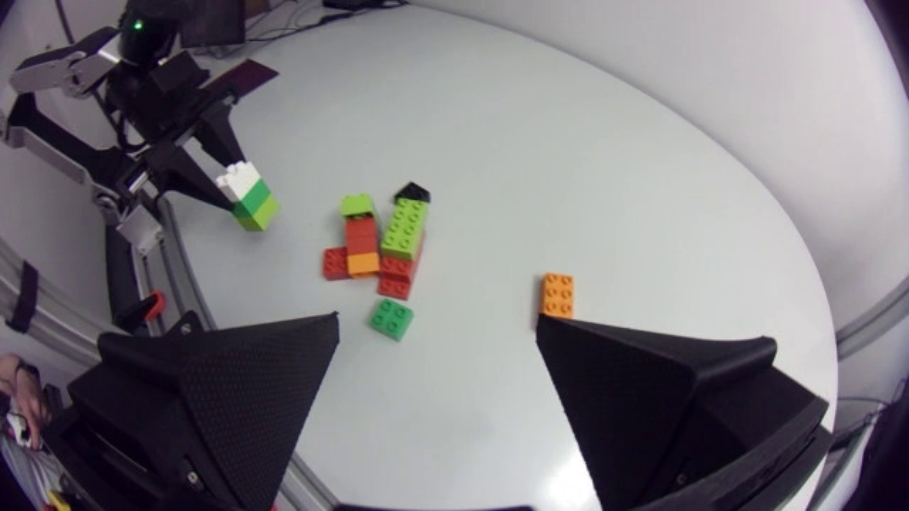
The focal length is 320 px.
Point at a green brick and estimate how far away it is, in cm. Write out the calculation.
Pixel: (389, 321)
Opposite edges: (375, 311), (406, 326)
Apparent span = sqrt((406 - 375)^2 + (326 - 311)^2) = 34 px
True span: about 3.3 cm
Distance from the camera = focal length * true span / apparent span = 320 * 3.3 / 34 = 31.1 cm
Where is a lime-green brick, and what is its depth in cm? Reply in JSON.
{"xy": [253, 222], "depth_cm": 25.4}
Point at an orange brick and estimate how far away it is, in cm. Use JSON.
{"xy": [557, 303], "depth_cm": 30.4}
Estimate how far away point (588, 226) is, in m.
0.376
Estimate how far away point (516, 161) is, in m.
0.437
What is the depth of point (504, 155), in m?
0.443
